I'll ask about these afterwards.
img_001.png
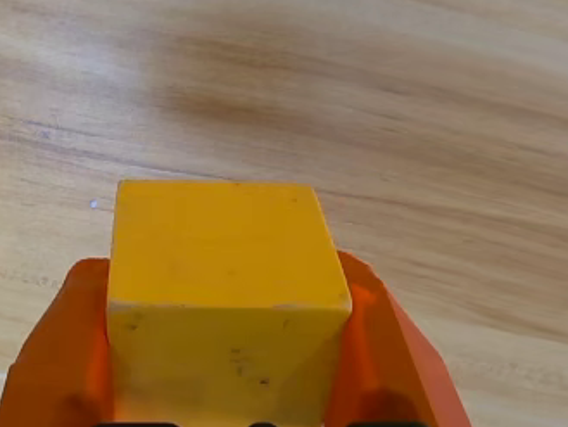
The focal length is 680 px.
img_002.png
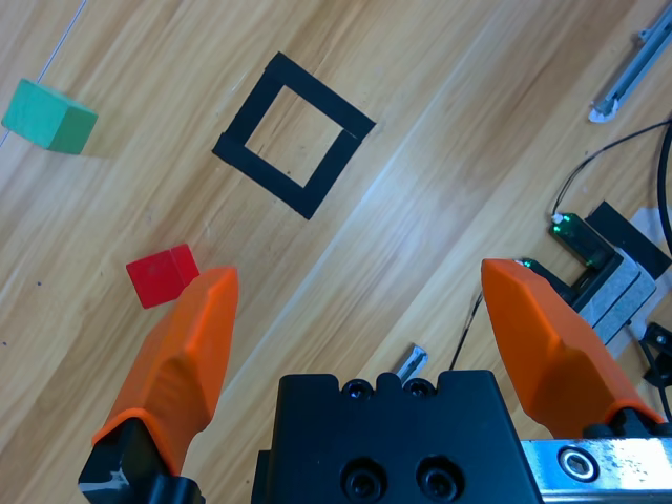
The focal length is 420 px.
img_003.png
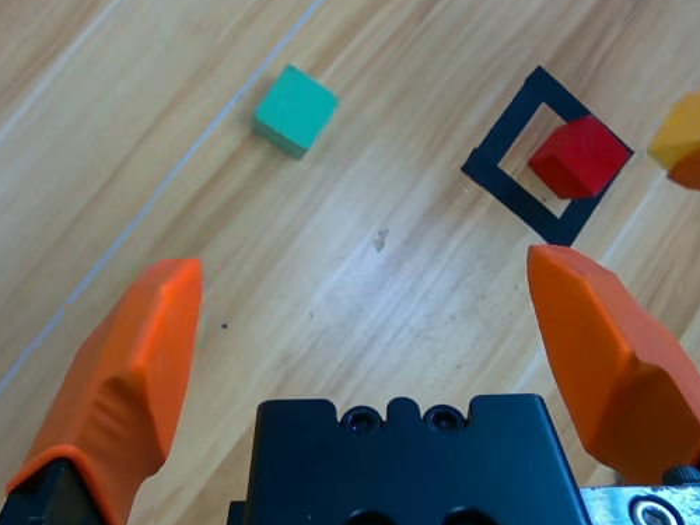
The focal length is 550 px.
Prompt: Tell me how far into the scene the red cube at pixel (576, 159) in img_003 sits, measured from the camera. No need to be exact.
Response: approx. 0.37 m

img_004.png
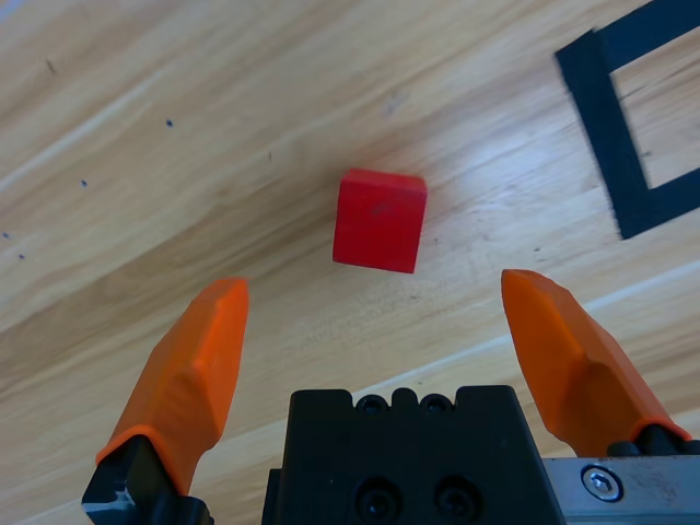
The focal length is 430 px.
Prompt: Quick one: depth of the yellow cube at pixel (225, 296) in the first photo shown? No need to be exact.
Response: approx. 0.11 m

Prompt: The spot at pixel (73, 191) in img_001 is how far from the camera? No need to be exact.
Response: approx. 0.22 m

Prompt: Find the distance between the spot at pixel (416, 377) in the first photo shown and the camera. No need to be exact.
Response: approx. 0.10 m

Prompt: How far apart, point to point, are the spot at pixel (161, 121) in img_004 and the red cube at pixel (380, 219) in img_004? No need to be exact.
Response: approx. 0.14 m

